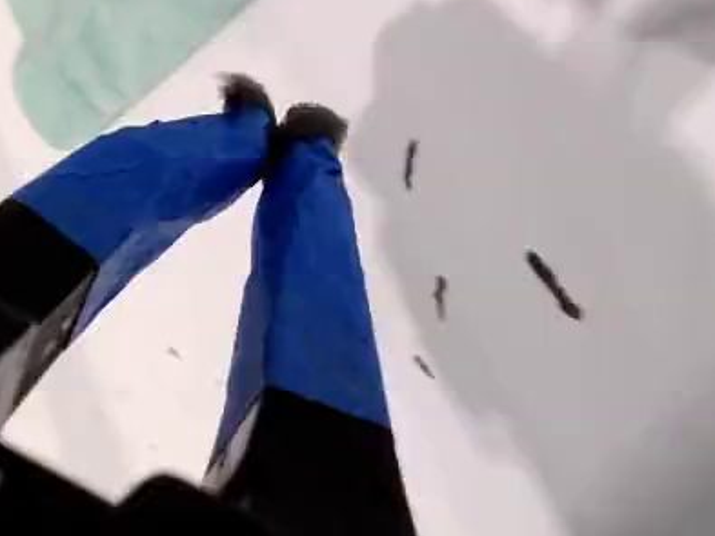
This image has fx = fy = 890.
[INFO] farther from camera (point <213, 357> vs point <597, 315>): point <213, 357>
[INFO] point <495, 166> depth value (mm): 234
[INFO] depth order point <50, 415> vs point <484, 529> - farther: point <50, 415>
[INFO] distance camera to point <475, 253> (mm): 242
